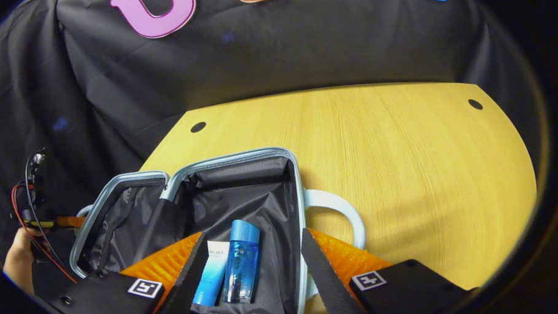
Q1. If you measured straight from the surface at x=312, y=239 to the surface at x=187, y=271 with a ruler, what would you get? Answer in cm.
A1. 8.4 cm

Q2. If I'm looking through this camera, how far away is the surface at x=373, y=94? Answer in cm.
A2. 49.7 cm

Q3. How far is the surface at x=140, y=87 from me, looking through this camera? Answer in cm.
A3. 52.6 cm

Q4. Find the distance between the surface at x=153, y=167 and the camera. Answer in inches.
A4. 19.4 in

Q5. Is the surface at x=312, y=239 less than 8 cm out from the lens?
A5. no

